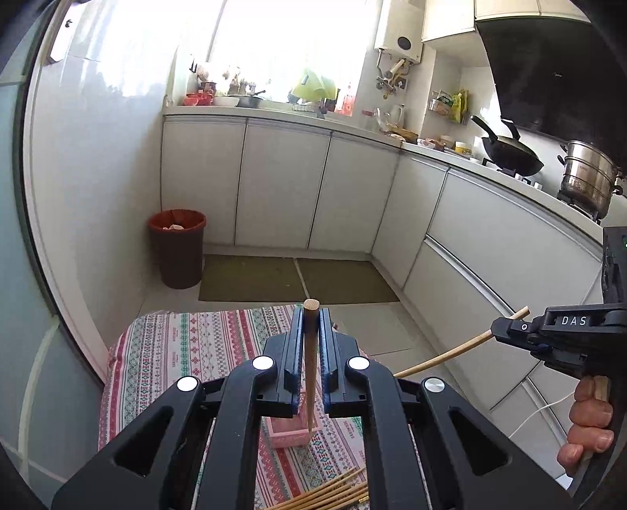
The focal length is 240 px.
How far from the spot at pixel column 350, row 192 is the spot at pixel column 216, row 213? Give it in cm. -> roughly 69.1 centimeters
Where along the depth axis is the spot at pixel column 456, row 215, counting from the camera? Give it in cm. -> roughly 82.8 centimeters
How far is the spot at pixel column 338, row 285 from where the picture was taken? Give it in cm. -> roughly 126.3 centimeters
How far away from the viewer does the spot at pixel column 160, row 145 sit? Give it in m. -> roughly 0.864 meters
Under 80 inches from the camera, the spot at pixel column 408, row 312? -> yes
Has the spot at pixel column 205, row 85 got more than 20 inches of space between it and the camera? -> yes
